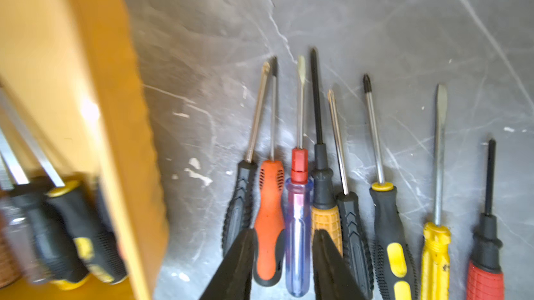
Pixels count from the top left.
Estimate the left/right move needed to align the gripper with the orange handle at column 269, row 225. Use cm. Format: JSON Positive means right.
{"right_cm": -0.5}
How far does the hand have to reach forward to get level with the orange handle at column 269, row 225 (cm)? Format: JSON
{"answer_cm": 4.4}
